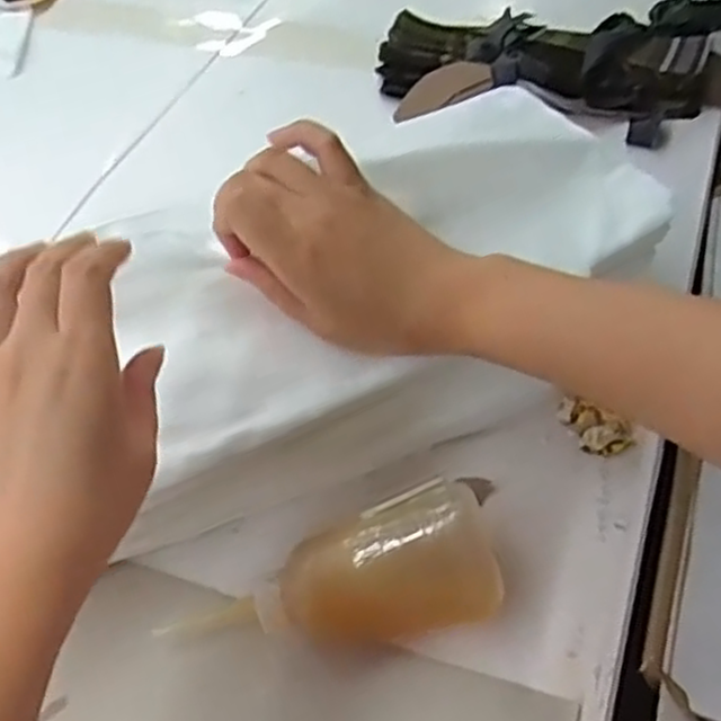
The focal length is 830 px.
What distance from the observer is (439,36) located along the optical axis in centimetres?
72.2

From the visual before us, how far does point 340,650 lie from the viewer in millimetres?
410

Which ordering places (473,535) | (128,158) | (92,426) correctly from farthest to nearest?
(128,158) > (473,535) > (92,426)

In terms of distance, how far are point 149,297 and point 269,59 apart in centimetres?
40.0

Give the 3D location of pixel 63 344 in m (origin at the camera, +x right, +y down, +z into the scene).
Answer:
(-0.111, -0.006, 0.306)

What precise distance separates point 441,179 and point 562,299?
162 mm

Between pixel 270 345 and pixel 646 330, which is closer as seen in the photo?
pixel 646 330

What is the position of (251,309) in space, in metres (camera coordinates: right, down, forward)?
(-0.059, -0.028, 0.446)

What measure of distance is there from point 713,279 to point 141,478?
41.8 centimetres

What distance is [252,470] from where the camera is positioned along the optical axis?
0.416m

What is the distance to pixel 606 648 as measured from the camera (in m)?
0.405

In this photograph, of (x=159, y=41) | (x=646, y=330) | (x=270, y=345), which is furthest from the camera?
(x=159, y=41)

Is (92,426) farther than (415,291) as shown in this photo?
No

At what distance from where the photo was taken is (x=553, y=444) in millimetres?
477

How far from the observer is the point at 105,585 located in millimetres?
443

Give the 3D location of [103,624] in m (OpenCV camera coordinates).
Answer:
(-0.134, 0.137, 0.424)

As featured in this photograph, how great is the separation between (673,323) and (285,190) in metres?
0.190

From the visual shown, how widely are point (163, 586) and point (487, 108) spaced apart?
0.354 m

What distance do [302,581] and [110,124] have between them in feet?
1.745

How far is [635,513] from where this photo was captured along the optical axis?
44.7 cm

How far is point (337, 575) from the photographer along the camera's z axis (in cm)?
39.3

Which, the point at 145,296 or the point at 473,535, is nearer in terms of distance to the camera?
the point at 473,535

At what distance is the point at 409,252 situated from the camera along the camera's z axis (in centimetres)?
40.8
